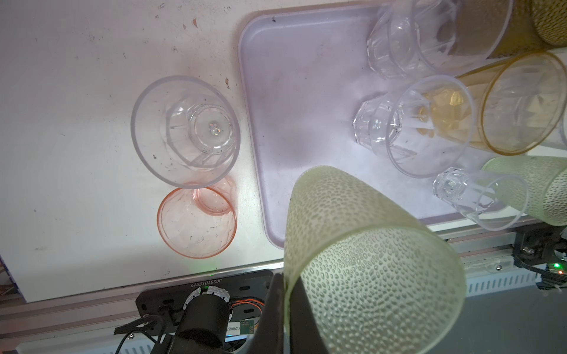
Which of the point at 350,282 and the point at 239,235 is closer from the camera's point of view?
the point at 350,282

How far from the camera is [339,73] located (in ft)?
0.786

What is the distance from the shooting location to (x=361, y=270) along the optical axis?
0.127m

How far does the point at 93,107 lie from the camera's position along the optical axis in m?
0.225

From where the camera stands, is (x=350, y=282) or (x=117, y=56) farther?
(x=117, y=56)

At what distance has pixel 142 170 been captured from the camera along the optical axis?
24.7cm

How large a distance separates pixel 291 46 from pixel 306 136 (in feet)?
0.321

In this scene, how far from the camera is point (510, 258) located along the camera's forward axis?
0.338 meters

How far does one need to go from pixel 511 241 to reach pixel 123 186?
59.7cm

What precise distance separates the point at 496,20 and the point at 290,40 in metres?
0.186

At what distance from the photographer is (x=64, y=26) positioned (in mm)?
205

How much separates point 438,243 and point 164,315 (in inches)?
13.73

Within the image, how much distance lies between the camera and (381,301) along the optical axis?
0.368 ft

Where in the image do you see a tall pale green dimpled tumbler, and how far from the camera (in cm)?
(368, 260), 12.8 cm

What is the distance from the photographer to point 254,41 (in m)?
0.222

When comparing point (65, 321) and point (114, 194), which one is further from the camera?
point (65, 321)

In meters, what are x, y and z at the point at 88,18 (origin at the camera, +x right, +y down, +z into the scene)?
(-0.203, -0.151, 0.205)

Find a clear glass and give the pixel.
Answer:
[184, 132]

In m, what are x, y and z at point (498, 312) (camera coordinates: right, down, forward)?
(0.394, 0.239, 0.365)
